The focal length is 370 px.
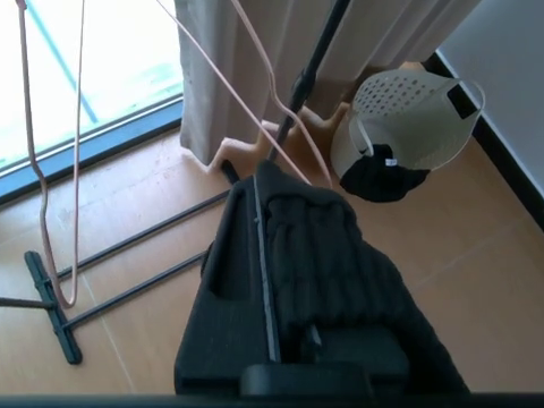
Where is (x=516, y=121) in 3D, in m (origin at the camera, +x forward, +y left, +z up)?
(1.487, -0.927, 0.314)

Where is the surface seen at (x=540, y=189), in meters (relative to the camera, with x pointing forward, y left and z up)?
(1.555, -1.059, 0.057)

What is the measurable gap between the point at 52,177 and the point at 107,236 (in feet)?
0.980

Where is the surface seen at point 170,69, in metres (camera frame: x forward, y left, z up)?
(1.297, 0.364, 0.482)

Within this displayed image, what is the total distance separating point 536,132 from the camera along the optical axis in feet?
4.759

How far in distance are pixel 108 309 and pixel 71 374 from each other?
225mm

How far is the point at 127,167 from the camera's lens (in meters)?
1.378

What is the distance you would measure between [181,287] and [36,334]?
19.62 inches

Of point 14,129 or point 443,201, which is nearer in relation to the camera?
point 14,129

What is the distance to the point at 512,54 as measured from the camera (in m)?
1.367

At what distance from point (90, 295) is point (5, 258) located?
0.333 meters

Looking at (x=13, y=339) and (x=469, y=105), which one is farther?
(x=469, y=105)

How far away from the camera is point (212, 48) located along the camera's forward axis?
0.767 m

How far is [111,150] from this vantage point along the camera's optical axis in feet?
4.417

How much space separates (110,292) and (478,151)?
1.589 metres

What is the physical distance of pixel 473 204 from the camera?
1571 millimetres

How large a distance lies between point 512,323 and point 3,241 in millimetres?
1877

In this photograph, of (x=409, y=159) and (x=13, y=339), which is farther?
(x=409, y=159)

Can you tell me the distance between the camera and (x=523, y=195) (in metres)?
1.603

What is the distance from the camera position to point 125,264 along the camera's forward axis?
4.160ft

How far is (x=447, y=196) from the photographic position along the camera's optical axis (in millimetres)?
1563
